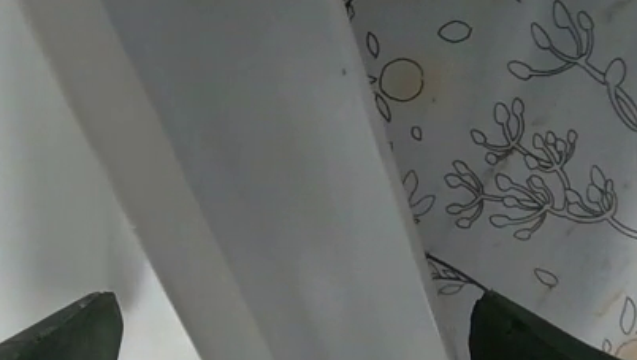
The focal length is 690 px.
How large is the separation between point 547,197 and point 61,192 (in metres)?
0.106

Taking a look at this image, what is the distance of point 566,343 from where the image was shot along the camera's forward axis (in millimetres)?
107

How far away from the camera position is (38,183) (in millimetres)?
145

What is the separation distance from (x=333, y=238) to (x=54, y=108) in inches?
2.56

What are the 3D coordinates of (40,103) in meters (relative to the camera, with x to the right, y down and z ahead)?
(-0.057, -0.015, 0.138)

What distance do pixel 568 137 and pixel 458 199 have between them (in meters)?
0.026

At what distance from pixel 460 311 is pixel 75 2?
0.108m

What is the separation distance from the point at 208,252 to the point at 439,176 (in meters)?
0.054

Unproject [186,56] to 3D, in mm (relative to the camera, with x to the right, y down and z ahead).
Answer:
(-26, -24, 136)

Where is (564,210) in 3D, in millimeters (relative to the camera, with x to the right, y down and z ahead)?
(54, 7, 153)

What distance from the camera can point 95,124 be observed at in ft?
0.462

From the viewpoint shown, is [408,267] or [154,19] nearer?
[154,19]

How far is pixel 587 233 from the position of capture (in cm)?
15.6

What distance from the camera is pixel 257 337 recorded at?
0.162 meters

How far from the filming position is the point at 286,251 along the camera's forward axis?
0.504 feet

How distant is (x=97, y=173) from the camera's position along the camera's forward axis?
14.5 cm

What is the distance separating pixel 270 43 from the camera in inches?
5.37

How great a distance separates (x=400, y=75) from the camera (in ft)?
0.460

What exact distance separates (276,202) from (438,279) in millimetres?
42

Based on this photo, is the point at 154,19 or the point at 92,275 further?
the point at 92,275
